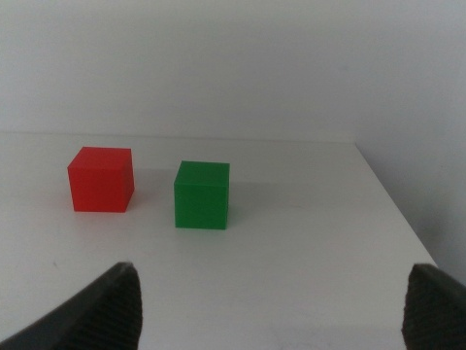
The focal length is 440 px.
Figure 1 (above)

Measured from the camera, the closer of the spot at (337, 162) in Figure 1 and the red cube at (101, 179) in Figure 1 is the red cube at (101, 179) in Figure 1.
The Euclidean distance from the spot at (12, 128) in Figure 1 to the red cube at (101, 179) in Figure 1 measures 26.0 cm.
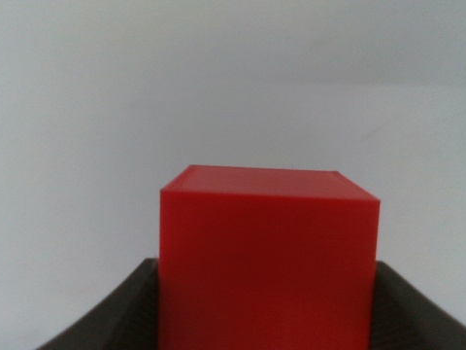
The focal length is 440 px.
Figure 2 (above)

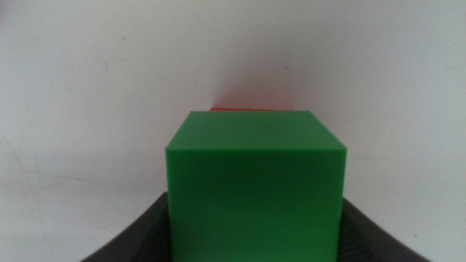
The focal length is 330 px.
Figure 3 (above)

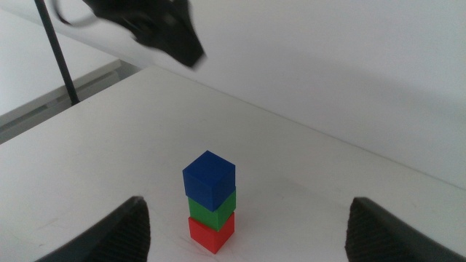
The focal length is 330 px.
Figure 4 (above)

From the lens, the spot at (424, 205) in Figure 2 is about 25.8 cm away.
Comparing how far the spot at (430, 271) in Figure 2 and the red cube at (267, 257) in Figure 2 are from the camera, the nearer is the red cube at (267, 257) in Figure 2.
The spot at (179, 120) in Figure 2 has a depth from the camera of 25.7 cm.
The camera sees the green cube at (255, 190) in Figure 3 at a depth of 10.0 cm.
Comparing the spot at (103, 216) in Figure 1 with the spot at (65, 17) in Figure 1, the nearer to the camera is the spot at (103, 216) in Figure 1.
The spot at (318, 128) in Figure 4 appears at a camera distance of 71.9 cm.
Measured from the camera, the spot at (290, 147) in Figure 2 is 25.8 cm away.
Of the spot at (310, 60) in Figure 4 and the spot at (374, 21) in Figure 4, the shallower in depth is the spot at (374, 21) in Figure 4.
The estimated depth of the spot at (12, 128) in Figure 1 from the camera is 62.7 cm.
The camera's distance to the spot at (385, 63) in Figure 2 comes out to 25.7 cm.
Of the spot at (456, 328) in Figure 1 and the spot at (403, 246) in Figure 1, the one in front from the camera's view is the spot at (456, 328) in Figure 1.
